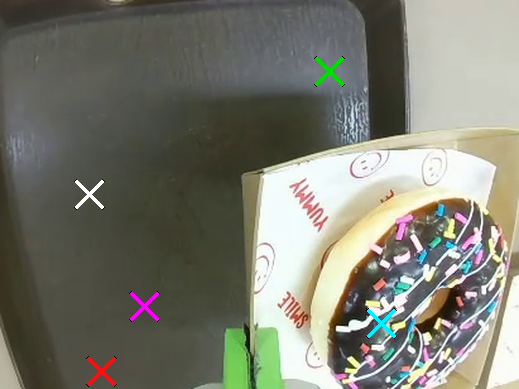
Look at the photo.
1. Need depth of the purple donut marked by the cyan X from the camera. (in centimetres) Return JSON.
{"result_cm": 15.8}
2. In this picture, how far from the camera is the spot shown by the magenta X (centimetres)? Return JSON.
{"result_cm": 31.3}
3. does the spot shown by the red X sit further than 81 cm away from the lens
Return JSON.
{"result": false}
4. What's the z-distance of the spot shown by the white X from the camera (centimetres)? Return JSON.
{"result_cm": 29.0}
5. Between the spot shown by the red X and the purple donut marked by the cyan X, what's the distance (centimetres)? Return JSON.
{"result_cm": 25.3}
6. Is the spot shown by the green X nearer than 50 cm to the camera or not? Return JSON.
{"result": true}
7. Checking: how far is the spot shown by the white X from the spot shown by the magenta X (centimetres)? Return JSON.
{"result_cm": 8.9}
